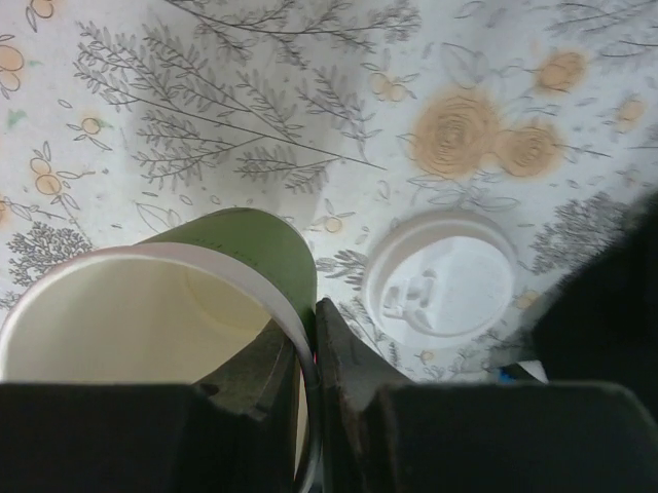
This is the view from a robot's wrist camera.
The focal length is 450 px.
What's the z-distance of point <643, 452> from the camera? Tell me briefly.
The depth is 31 mm.
What's the z-distance of point <496, 133> from the camera? Tell me briefly.
The depth is 229 mm.
What's the z-distance of point <546, 228> from the camera? Tell me briefly.
The depth is 259 mm.
What's the z-distance of point <143, 317> from the camera? Tell me briefly.
The depth is 154 mm.
What's the z-distance of point <584, 252> from the camera? Tell me briefly.
The depth is 268 mm.
